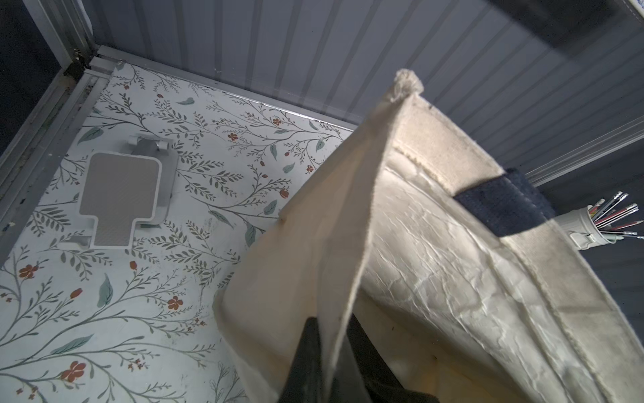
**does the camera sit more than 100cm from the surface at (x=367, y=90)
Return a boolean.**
false

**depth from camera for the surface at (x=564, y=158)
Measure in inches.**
26.8in

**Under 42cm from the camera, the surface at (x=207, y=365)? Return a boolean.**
true

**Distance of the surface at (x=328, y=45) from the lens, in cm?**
40.9cm

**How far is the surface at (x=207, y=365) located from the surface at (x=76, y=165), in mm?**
286mm

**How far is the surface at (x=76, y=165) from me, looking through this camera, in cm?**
28.7cm

